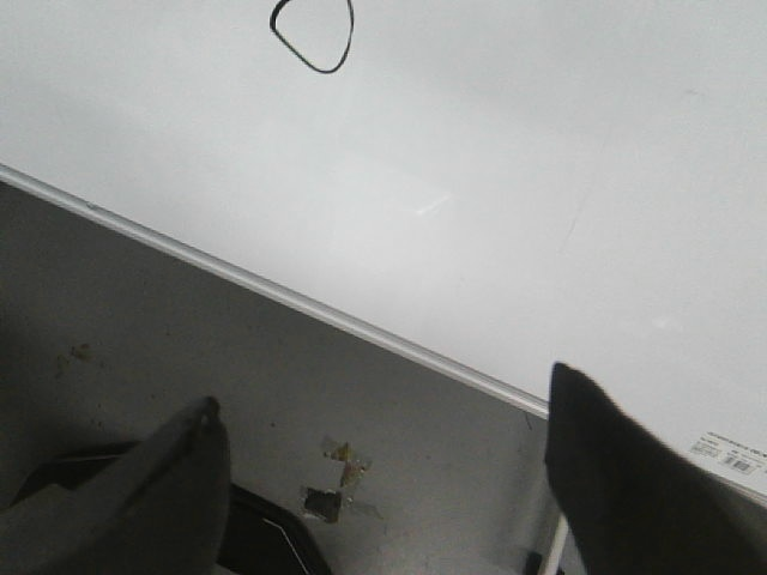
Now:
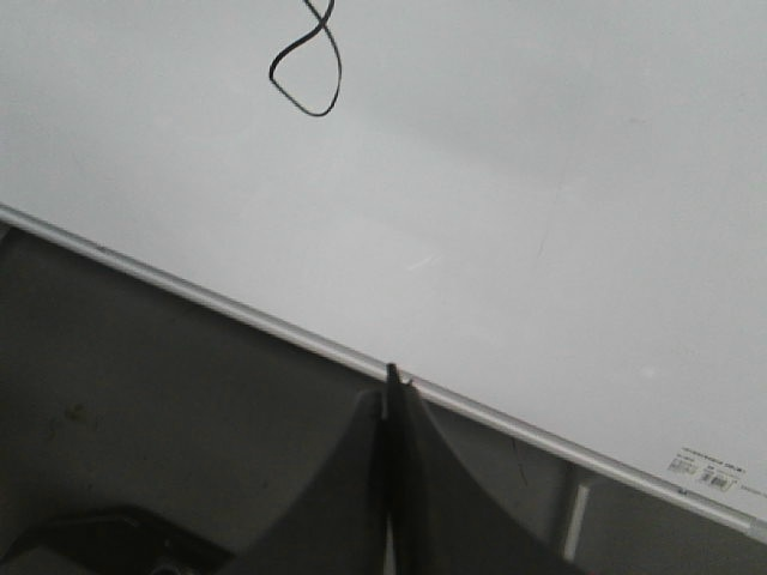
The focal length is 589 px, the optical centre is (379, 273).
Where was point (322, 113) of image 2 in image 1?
[332, 69]
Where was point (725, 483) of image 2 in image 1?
[748, 467]
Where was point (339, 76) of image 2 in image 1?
[351, 27]
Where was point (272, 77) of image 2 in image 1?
[274, 27]
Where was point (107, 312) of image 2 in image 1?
[108, 250]
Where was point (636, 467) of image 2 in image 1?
hidden
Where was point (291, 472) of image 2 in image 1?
[298, 412]
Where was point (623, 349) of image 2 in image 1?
[654, 333]
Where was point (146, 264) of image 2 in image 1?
[142, 226]
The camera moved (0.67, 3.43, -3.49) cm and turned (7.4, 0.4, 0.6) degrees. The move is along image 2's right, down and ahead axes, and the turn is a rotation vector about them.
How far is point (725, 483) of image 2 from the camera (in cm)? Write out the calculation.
Match in image 1: (748, 467)
Lens distortion: small
Without the rotation = (748, 467) rotated by (-7.4, -0.4, -0.6) degrees = (764, 550)
Disparity in y = 550 - 483 = 67 px
Pixels from centre = 550 - 273 = 277 px
Depth = (focal length · move down - pixels from centre · move ahead) / disparity = (589 · 3.43 - 277 · (-3.49)) / 67 = (2020.27 - (-966.73)) / 67 = 2987 / 67 = 44.6 cm
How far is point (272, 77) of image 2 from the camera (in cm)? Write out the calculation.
Match in image 1: (274, 27)
Lens distortion: small
Without the rotation = (274, 27) rotated by (-7.4, -0.4, -0.6) degrees = (272, 113)
Disparity in y = 113 - 77 = 36 px
Pixels from centre = 113 - 273 = -160 px
Depth = (focal length · move down - pixels from centre · move ahead) / disparity = (589 · 3.43 - (-160) · (-3.49)) / 36 = (2020.27 - 558.4) / 36 = 1461.87 / 36 = 40.6 cm
